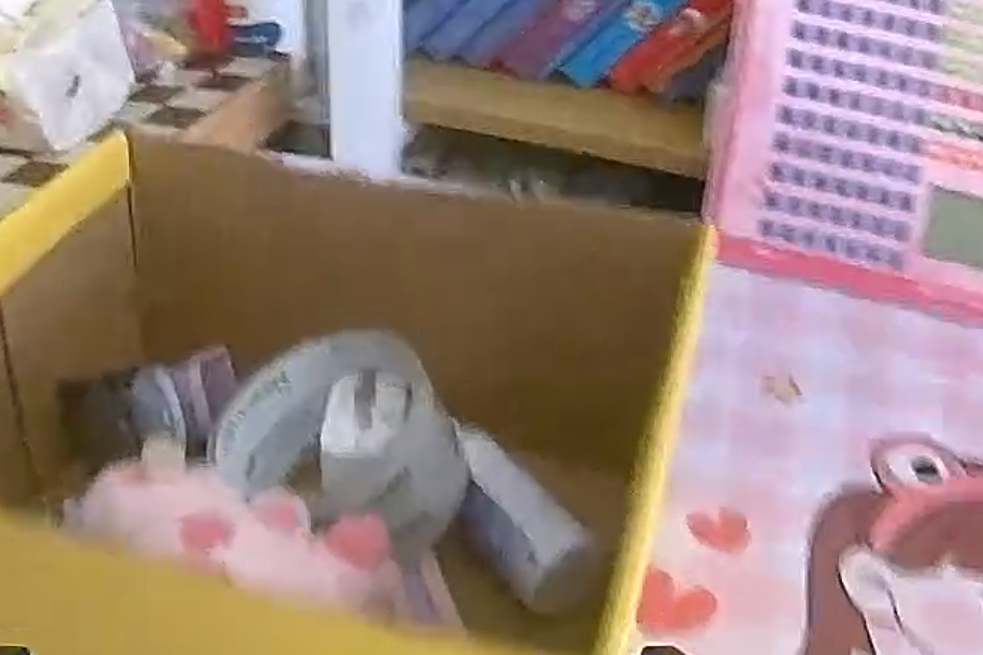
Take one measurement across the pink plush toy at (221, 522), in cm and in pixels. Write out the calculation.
Physical span ≈ 9.9 cm
Edge pixels: (98, 479), (399, 586)
Span in the image = √((399 − 98)² + (586 − 479)²) = 319 px
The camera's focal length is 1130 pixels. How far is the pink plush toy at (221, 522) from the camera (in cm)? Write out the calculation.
Distance = focal length × physical span / span in the image = 1130 × 9.9 / 319 = 35.1 cm
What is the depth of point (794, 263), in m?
0.57
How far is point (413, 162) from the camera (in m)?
0.72
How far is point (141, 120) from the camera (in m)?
0.63
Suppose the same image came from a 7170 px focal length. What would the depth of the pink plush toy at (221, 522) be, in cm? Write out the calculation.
Distance = focal length × physical span / span in the image = 7170 × 9.9 / 319 = 222.5 cm
